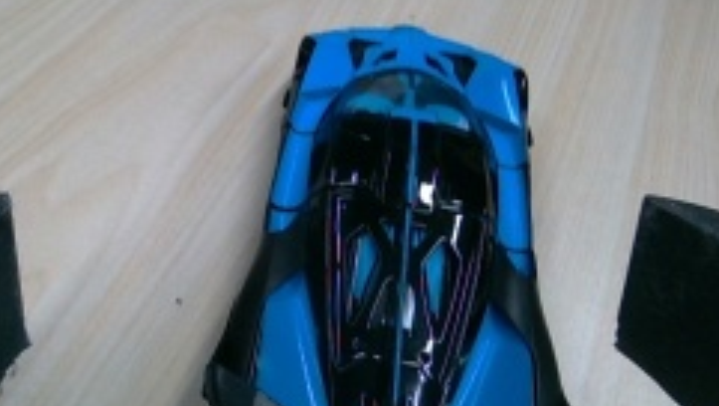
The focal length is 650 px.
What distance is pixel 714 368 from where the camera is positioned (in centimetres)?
8.4

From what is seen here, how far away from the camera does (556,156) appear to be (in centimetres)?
20.9

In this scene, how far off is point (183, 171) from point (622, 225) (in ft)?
0.413

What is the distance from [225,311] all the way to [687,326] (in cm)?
10.5

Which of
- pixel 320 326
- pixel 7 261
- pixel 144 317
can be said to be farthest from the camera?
pixel 144 317

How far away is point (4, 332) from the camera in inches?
3.09

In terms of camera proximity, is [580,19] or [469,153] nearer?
[469,153]

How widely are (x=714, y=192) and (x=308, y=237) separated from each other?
5.19 inches

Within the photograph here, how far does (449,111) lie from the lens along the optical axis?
0.171 meters

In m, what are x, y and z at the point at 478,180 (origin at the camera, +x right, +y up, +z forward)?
(0.027, 0.005, 0.157)

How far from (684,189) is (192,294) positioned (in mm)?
148

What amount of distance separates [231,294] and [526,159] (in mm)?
83

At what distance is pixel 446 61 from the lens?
0.193 meters

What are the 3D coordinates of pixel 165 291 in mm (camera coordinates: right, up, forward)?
(-50, -22, 161)

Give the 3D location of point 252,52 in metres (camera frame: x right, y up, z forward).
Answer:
(-0.038, 0.053, 0.221)

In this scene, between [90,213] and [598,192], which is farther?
[598,192]

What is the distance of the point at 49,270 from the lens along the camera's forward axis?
15.9 cm

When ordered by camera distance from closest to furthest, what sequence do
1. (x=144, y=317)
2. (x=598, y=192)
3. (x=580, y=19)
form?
1. (x=144, y=317)
2. (x=598, y=192)
3. (x=580, y=19)

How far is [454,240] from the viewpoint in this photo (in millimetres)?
145

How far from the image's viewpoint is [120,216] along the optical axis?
6.79 inches

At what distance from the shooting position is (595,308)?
0.177 m

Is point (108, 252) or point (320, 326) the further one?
point (108, 252)
